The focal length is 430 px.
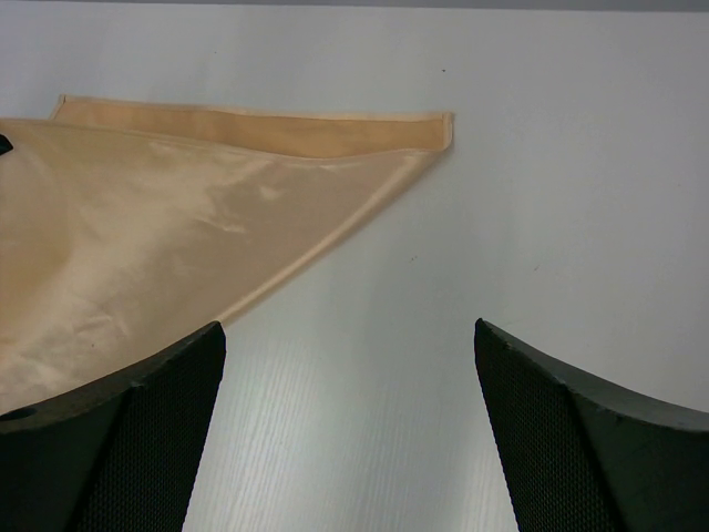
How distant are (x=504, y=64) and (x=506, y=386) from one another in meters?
0.396

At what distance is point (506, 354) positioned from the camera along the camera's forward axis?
116 millimetres

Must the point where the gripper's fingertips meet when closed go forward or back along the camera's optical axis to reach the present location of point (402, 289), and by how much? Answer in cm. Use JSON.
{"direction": "forward", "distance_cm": 23.5}

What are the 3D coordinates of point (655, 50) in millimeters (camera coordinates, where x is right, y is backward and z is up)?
(278, -393, 199)

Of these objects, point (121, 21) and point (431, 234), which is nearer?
point (431, 234)

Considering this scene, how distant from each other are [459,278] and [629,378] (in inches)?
5.91

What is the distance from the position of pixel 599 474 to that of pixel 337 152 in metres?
0.392

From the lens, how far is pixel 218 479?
37.1cm

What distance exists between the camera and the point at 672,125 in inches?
14.68

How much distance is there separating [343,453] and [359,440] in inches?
0.67

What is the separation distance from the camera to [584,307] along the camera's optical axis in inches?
13.78

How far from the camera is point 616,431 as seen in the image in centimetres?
6.8

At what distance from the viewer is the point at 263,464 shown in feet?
1.204

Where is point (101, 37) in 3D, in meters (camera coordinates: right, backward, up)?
(-0.317, -0.540, 0.290)

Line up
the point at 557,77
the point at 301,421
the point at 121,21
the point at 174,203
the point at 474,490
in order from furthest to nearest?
the point at 121,21 → the point at 174,203 → the point at 557,77 → the point at 301,421 → the point at 474,490

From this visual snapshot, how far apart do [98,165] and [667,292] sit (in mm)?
576

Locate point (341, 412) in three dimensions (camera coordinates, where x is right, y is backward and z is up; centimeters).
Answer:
(-0.9, -36.6, -12.3)

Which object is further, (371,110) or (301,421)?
(371,110)

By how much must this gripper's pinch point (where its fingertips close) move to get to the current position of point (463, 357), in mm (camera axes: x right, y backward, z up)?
(94, -210, -54)

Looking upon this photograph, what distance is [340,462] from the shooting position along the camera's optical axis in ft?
1.167

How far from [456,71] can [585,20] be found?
13.0 centimetres

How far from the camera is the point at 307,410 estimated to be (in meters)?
0.372

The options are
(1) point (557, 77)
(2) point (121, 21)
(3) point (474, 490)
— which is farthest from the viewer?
(2) point (121, 21)

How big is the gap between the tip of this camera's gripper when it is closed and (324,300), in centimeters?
24.8

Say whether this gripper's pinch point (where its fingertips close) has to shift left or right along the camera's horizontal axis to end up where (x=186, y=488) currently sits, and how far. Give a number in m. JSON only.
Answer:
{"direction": "left", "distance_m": 0.042}

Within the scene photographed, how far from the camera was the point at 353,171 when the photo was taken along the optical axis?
42.2cm

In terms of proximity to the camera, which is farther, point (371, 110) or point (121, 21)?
point (121, 21)
